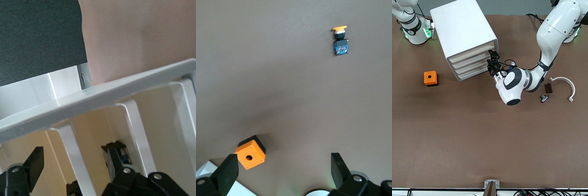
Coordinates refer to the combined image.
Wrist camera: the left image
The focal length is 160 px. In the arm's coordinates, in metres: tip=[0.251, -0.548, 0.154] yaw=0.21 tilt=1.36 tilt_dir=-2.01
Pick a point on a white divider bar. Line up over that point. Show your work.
White divider bar: pixel (75, 163)
Where the gripper would land: (130, 137)
Error right in the picture ≈ 0.008 m, ignoring height (the point only appears left of the landing spot because of the viewpoint)
Error up in the picture ≈ 0.020 m, ignoring height (the point only appears below the landing spot because of the viewpoint)
Picture right, in the arm's axes = (cos(yaw), sin(yaw)) = (cos(0.21), sin(0.21)) = (0.978, 0.208)
Picture up, in the arm's axes = (-sin(yaw), cos(yaw)) = (-0.208, 0.978)
Move = error right × picture right + error up × picture up = 0.008 × (0.978, 0.208) + 0.020 × (-0.208, 0.978) = (0.004, 0.021) m
New position = tip + move = (0.251, -0.548) + (0.004, 0.021) = (0.255, -0.527) m
Length of the move = √(0.004² + 0.021²) = 0.021 m
Already lined up (within 0.02 m)? 0.021 ≥ 0.02, so no
